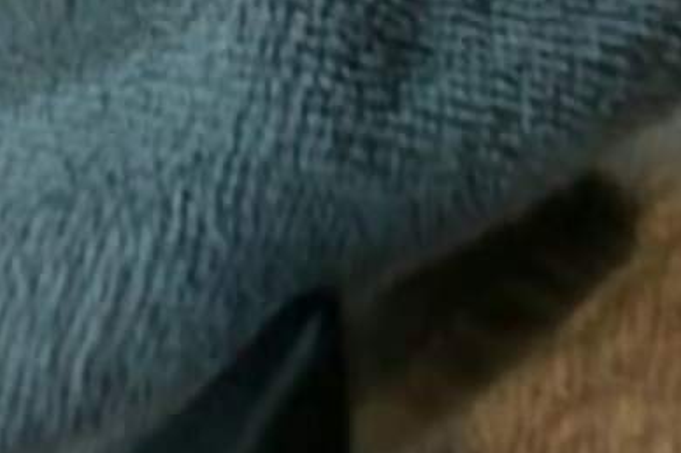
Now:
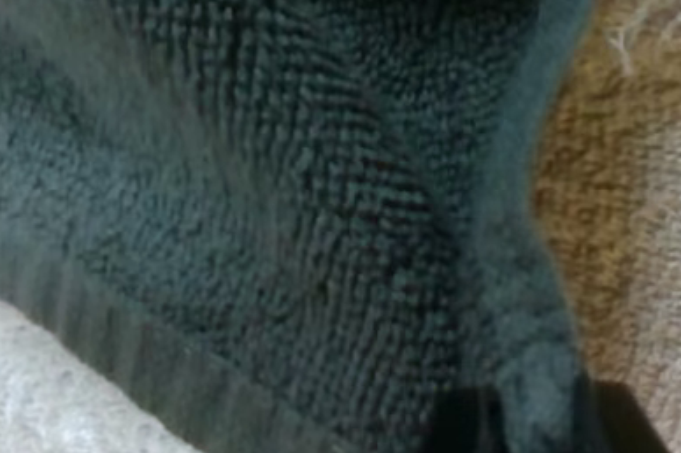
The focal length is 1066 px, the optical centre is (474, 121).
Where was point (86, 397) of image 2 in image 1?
out of view
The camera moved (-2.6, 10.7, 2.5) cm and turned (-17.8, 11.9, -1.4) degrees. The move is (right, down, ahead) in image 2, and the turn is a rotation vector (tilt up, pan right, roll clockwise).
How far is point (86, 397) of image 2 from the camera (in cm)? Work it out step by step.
Same point in image 1: out of view, so can't triangulate
Depth ≈ 17.5 cm
